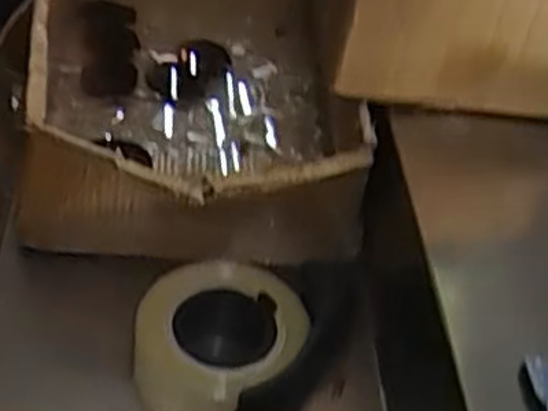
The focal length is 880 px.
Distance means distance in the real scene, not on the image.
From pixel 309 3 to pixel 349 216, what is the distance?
0.321 m

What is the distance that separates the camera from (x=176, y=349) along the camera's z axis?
1.987 ft

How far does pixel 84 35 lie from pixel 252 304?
1.288 feet

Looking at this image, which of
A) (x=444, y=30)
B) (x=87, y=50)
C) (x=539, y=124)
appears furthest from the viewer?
(x=87, y=50)

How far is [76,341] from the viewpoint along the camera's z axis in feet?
2.404

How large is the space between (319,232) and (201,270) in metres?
0.131

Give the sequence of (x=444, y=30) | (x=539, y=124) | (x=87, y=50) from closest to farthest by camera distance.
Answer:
1. (x=444, y=30)
2. (x=539, y=124)
3. (x=87, y=50)

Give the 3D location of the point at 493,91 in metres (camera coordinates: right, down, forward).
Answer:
(0.175, -0.091, 0.693)

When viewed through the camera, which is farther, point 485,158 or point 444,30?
point 485,158

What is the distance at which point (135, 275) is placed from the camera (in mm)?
716

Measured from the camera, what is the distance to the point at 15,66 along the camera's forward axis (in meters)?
1.128

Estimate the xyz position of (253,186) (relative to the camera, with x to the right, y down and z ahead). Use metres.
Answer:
(-0.015, -0.014, 0.644)

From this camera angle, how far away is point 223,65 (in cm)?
98.2

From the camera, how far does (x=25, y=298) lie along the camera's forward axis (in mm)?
727

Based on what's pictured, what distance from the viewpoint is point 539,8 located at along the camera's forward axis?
64.6 centimetres

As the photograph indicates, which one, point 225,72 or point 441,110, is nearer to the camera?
point 441,110

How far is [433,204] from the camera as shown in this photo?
77.3cm

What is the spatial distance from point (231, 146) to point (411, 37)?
0.311 meters

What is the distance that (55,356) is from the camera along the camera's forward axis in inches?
28.91

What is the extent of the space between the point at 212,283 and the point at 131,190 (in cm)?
9.1

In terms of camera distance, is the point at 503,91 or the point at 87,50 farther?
the point at 87,50

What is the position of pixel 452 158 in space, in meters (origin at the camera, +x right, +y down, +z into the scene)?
(0.151, -0.040, 0.738)

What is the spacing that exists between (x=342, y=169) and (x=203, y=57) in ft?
1.267
